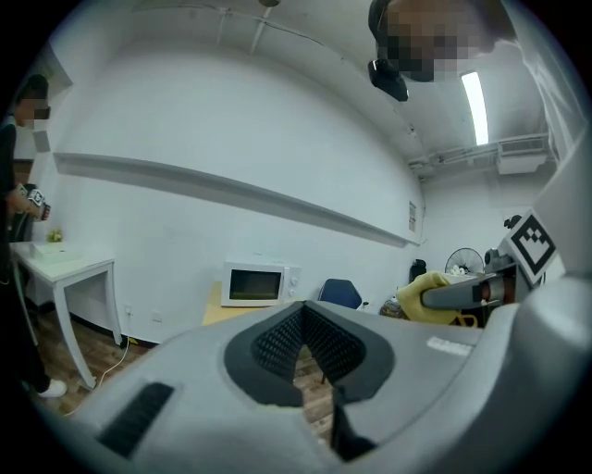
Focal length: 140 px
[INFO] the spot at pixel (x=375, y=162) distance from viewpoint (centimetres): 163.5
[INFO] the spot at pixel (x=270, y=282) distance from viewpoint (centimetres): 70.9
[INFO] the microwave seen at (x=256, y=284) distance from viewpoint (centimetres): 67.9
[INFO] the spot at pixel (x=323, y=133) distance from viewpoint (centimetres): 124.7
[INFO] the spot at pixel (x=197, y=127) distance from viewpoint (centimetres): 75.9
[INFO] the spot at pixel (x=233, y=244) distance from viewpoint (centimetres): 107.1
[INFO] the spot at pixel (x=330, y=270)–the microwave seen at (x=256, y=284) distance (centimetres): 103.6
